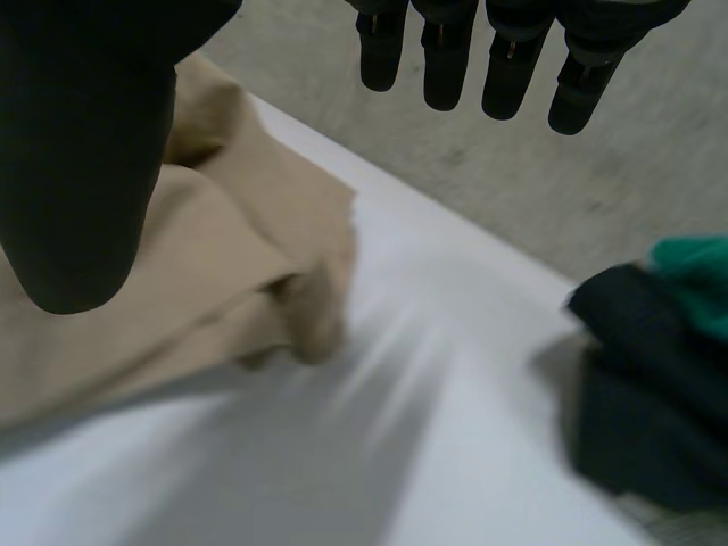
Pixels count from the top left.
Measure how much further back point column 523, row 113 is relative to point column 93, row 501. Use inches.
approx. 18.0 inches

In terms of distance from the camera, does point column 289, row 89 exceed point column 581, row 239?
yes

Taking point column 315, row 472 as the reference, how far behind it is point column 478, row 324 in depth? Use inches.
approx. 7.4 inches

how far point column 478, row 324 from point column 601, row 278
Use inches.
approx. 4.6 inches

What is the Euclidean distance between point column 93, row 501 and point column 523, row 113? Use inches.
approx. 24.7 inches

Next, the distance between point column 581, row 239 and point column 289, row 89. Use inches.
approx. 20.0 inches

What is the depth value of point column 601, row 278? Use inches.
approx. 11.3 inches

